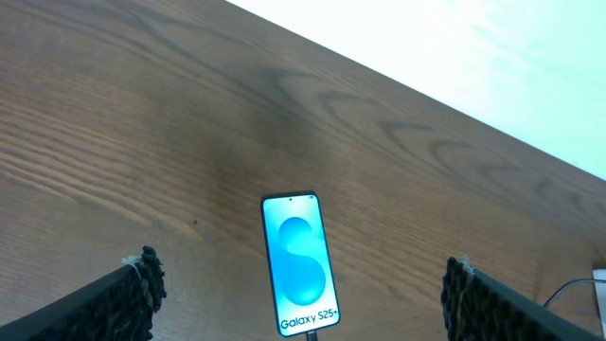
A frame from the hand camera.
How much approach distance remains between the fingertips and the phone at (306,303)?
a. 4 inches
b. 3 inches
c. 2 inches
d. 7 inches

d

In the camera's picture, would you move the gripper up or down to point at the phone?
a. down
b. up

a

